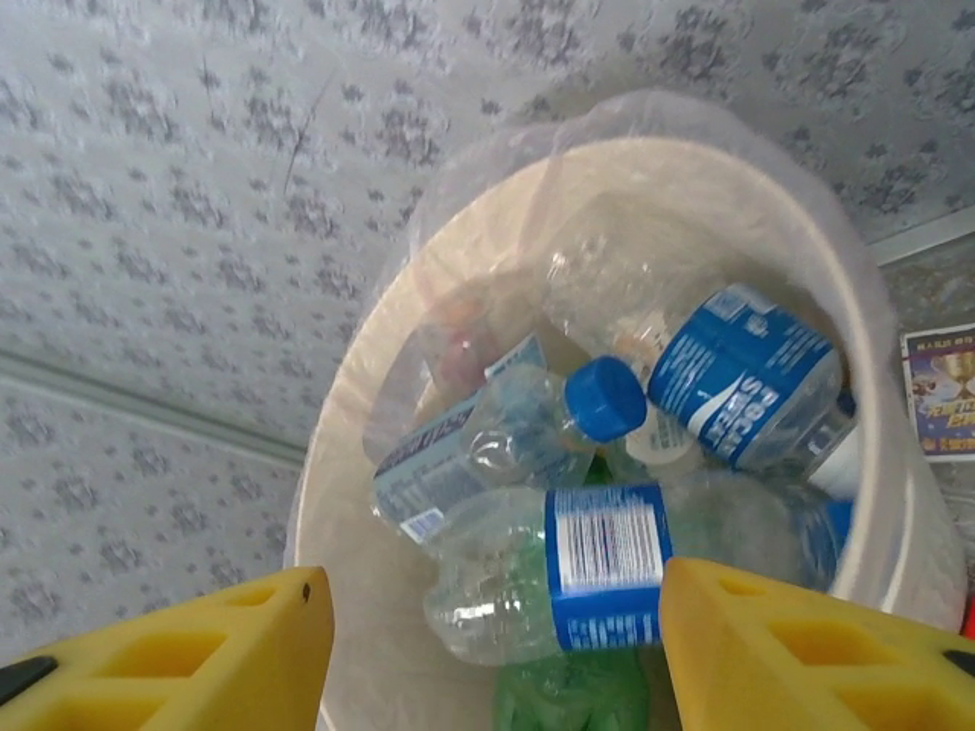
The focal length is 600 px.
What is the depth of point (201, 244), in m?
0.499
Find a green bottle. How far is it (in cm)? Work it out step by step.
Pixel: (581, 692)
Opposite edges: (495, 689), (648, 689)
Span in pixels = 648 − 495 = 153 px
Real span ≈ 6.1 cm
Depth = focal length × real span / span in pixels = 600 × 6.1 / 153 = 23.9 cm
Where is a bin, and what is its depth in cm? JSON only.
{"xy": [668, 151], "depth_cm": 22.3}
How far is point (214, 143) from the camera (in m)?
0.405
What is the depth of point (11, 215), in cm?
47.2
